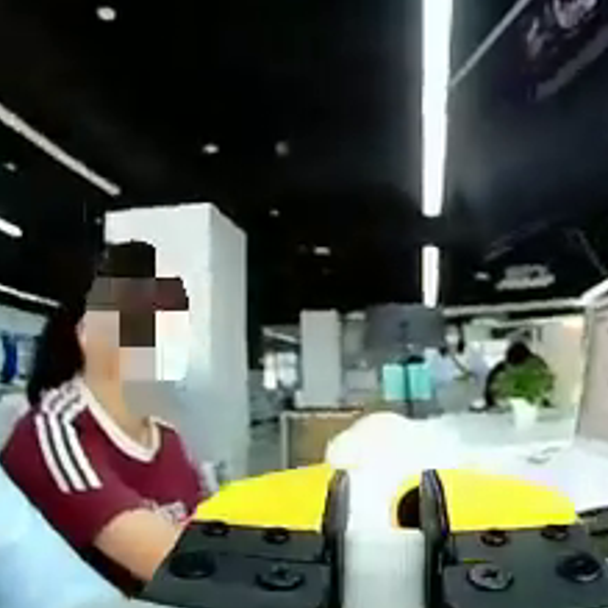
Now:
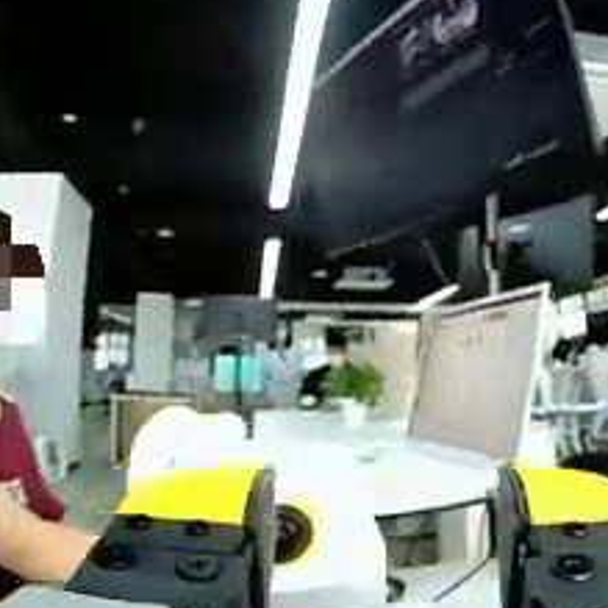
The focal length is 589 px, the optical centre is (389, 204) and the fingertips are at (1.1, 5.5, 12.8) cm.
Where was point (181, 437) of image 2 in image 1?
[362, 450]
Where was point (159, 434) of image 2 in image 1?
[345, 449]
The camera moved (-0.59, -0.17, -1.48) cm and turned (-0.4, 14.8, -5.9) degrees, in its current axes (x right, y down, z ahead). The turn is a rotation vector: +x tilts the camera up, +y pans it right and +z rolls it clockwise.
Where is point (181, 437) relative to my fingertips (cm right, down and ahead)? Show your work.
Match in image 1: (362, 450)
Lens distortion: too large to triangulate
Depth by eye ≈ 18.3 cm
Right of the camera ≈ -7.2 cm
Down from the camera ≈ 8.1 cm
From the fingertips = (right, down, depth) - fingertips = (-7.2, 8.1, 18.3) - (1.1, 5.5, 12.8) = (-8.3, 2.6, 5.5) cm
If I closed now, would that point be between the fingertips? no
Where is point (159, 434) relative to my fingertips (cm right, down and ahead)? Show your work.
Match in image 1: (345, 449)
Lens distortion: too large to triangulate
Depth by eye ≈ 18.3 cm
Right of the camera ≈ -8.0 cm
Down from the camera ≈ 8.0 cm
From the fingertips = (right, down, depth) - fingertips = (-8.0, 8.0, 18.3) - (1.1, 5.5, 12.8) = (-9.1, 2.5, 5.5) cm
If I closed now, would that point be between the fingertips? no
